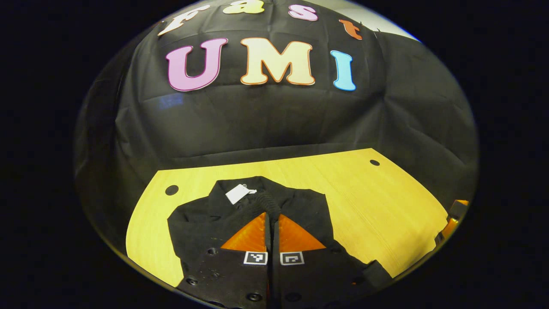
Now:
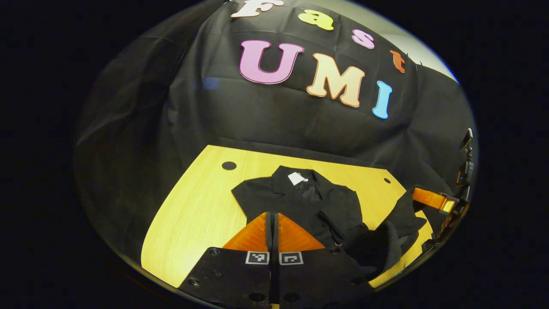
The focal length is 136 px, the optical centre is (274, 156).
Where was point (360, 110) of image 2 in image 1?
[318, 87]
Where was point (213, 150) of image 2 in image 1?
[161, 176]
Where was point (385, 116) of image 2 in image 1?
[352, 87]
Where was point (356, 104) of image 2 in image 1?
[310, 81]
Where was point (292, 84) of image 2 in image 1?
[225, 80]
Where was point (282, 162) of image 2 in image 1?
[228, 173]
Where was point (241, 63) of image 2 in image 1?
[169, 76]
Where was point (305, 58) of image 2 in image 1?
[232, 48]
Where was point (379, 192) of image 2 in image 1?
[364, 182]
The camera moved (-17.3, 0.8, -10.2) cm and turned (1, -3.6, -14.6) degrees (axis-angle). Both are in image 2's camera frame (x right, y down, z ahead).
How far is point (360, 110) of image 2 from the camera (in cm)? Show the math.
Match in image 1: (318, 87)
Lens distortion: too large to triangulate
Estimated depth ≈ 63.3 cm
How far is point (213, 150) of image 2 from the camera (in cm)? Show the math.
Match in image 1: (161, 176)
Lens distortion: too large to triangulate
Estimated depth ≈ 51.5 cm
